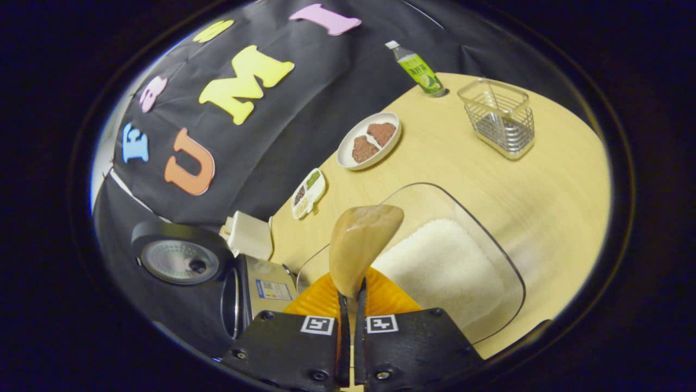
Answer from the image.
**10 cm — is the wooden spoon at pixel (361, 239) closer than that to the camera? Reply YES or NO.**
YES

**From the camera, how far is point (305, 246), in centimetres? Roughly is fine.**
about 44 cm

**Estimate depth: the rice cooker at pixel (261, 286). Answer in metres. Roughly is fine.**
about 0.25 m

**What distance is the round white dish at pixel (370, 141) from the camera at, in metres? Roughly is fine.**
about 0.45 m

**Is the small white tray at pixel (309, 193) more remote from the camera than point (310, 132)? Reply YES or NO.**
NO

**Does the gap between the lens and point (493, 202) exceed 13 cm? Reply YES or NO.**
YES

